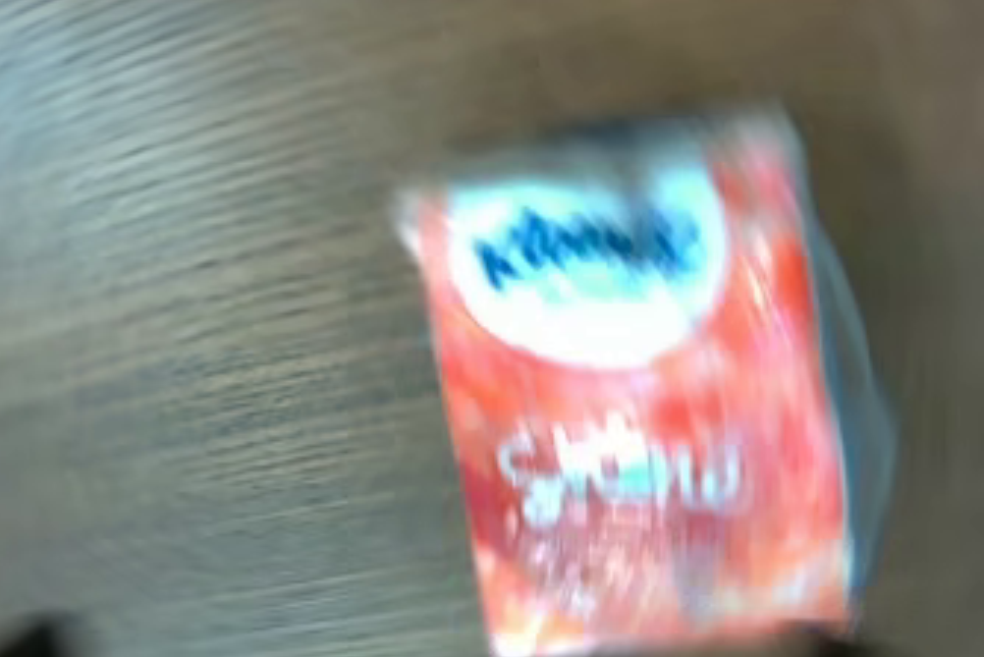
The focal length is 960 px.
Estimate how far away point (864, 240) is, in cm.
14.4
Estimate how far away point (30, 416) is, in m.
0.183
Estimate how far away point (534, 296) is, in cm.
12.4
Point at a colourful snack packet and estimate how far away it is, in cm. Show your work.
Pixel: (614, 254)
Edge pixels: (450, 418), (822, 360)
Apparent size = √((822 - 450)² + (418 - 360)²) = 376 px
Physical size ≈ 4.9 cm
Distance from the camera = focal length · physical size / apparent size = 960 · 4.9 / 376 = 12.5 cm
